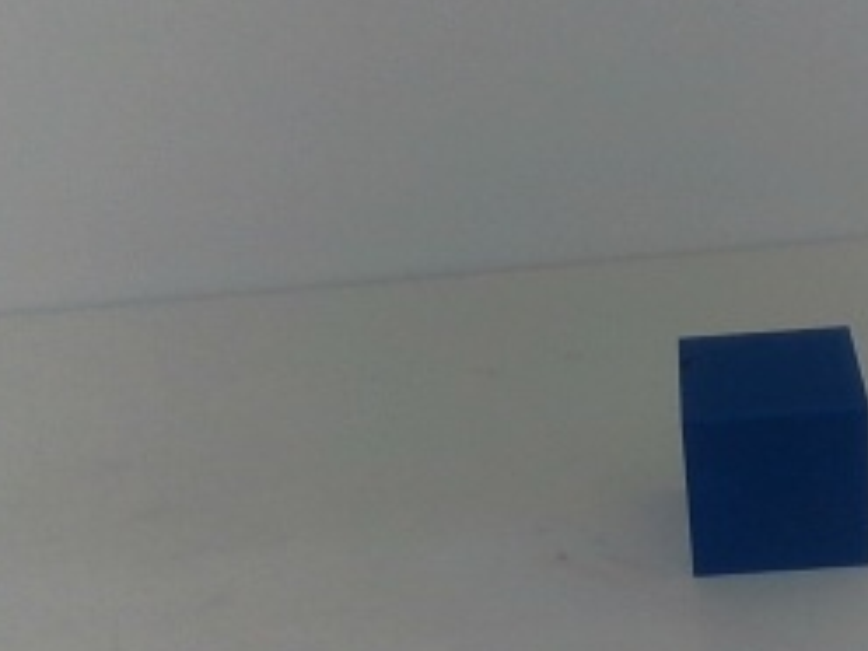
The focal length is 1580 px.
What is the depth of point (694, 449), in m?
0.431
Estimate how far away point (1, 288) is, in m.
0.670
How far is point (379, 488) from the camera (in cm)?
51.1
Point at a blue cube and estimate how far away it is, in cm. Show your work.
Pixel: (775, 407)
Edge pixels: (769, 335), (786, 569)
Span in pixels = sqrt((786 - 769)^2 + (569 - 335)^2) = 235 px
True span ≈ 6.9 cm
Depth = focal length * true span / span in pixels = 1580 * 6.9 / 235 = 46.4 cm
